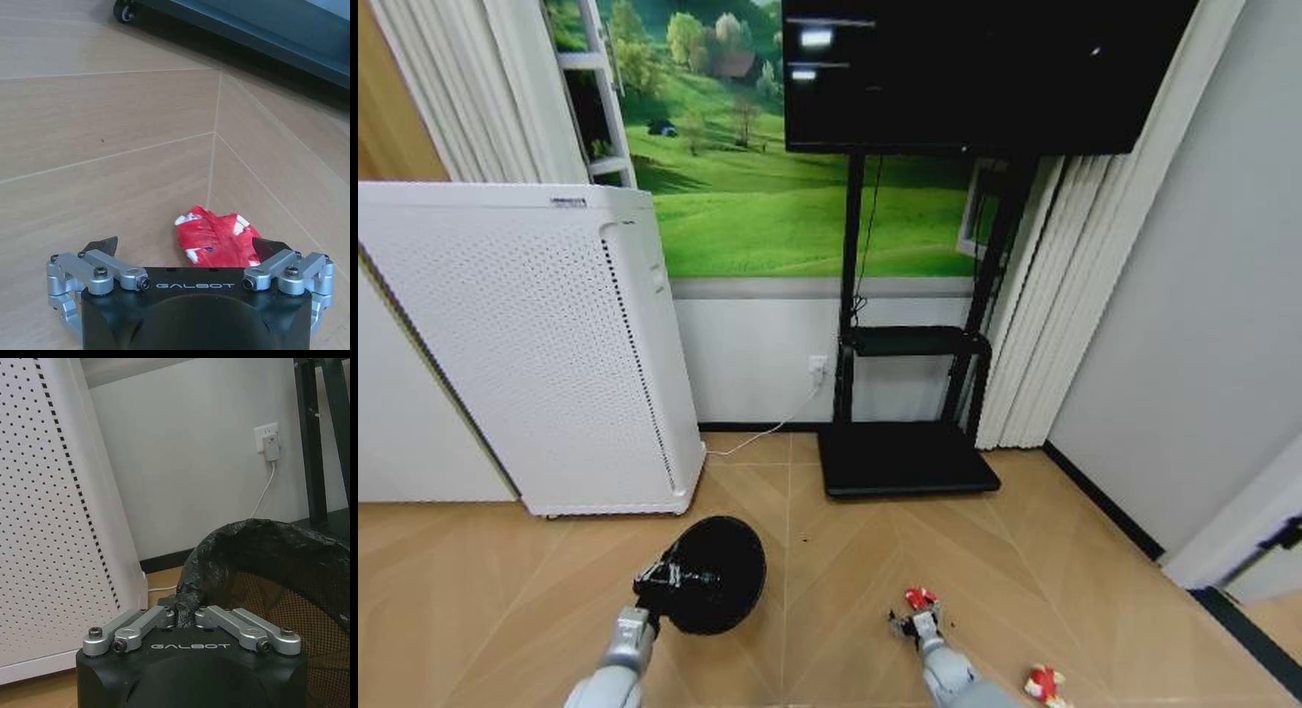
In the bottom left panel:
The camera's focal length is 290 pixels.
The trash bin at column 296, row 599 from the surface at column 303, row 518, distance?
A. 117.7 inches
B. 214.6 inches
C. 35.4 inches
D. 64.5 inches
C
How far does the camera sit from the surface at column 303, row 518?
A. 12.2 inches
B. 43.3 inches
C. 23.0 inches
D. 6.4 inches
B
the surface at column 9, row 469 or the trash bin at column 296, row 599 nearer to camera
A. the surface at column 9, row 469
B. the trash bin at column 296, row 599
B
Not the pixel distance, the real one: how far is the surface at column 86, row 458 from the surface at column 294, row 565?
A. 15.9 inches
B. 3.4 inches
C. 1.6 inches
D. 7.3 inches
A
The surface at column 28, row 568 — depth?
A. 41.9 inches
B. 10.7 inches
C. 21.2 inches
C
For this photo, is the surface at column 294, row 565 or the surface at column 16, row 553 closer to the camera?
A. the surface at column 16, row 553
B. the surface at column 294, row 565
B
The surface at column 16, row 553 to the surface at column 0, row 621, how far?
A. 2.8 inches
B. 6.0 inches
C. 1.3 inches
D. 13.0 inches
B
